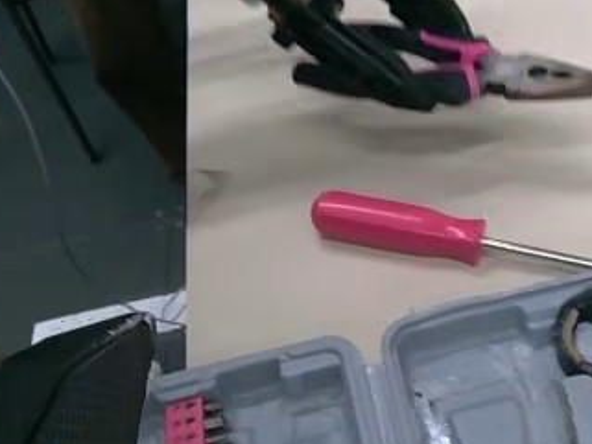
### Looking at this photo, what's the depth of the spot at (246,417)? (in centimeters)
Somewhere near 29.7cm.

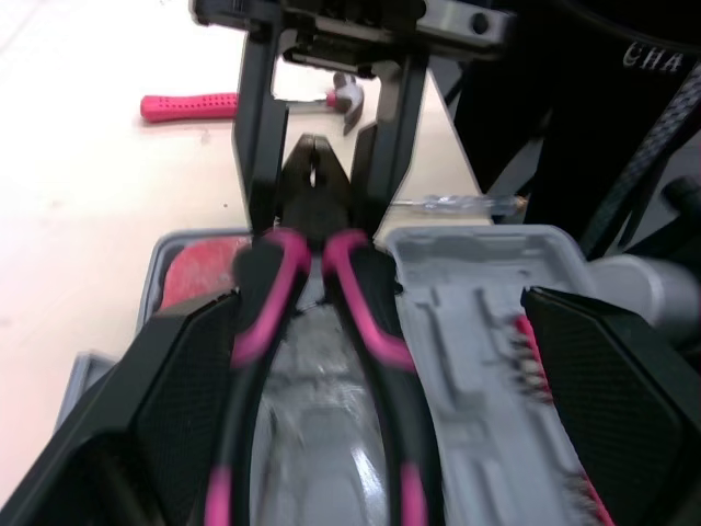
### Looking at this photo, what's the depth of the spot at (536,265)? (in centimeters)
Somewhere near 25.9cm.

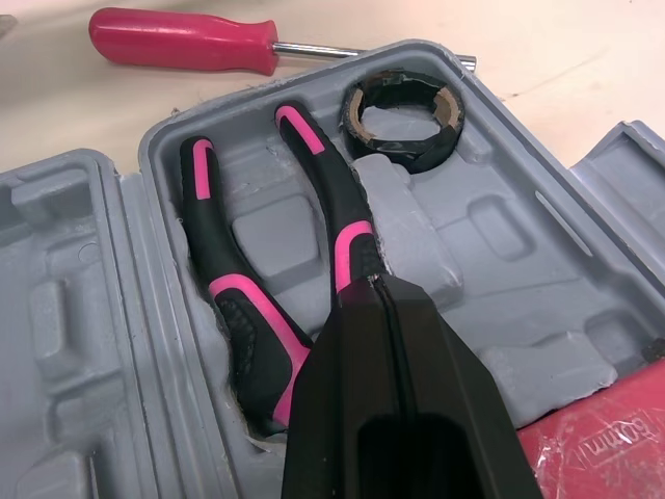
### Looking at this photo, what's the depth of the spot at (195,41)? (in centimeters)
Somewhere near 17.5cm.

